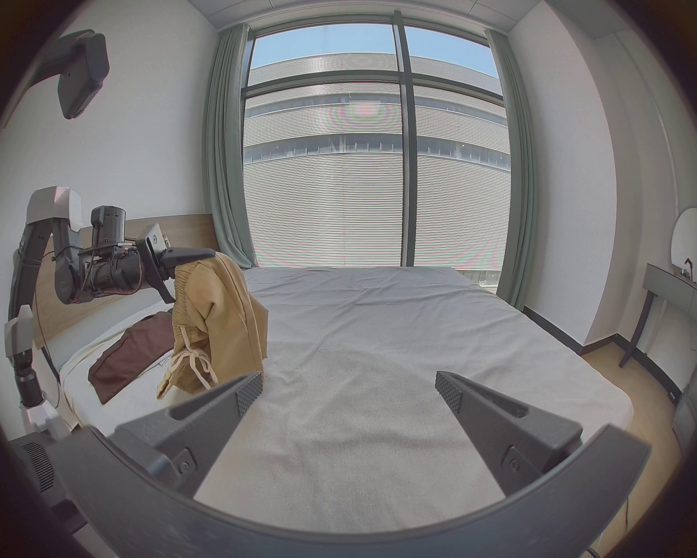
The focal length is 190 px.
**Question:** distance point [290, 109] and point [270, 134]
Measure in meters. Leave out the unit.
**Answer:** 0.28

**Question:** How far away does point [270, 134] sit from the point where this was shot in meters? Leave out the unit.
**Answer:** 1.26

**Question:** Could you estimate how far point [302, 232] is from the camera in meters? Leave out the unit.
**Answer:** 1.51

**Question:** How far is point [290, 109] from where the picture was taken in meters? Leave out the unit.
**Answer:** 1.20

**Question:** I'd like to know which is nearer the camera: point [184, 241] or point [401, 436].
**Answer:** point [401, 436]

**Question:** Work out how far point [177, 235] is from the camera's viewpoint. Measure in meters. Leave out the unit.
**Answer:** 0.99

**Question:** Find the distance between point [220, 218] and the camera. Measure in meters. Leave out the unit.
**Answer:** 1.29

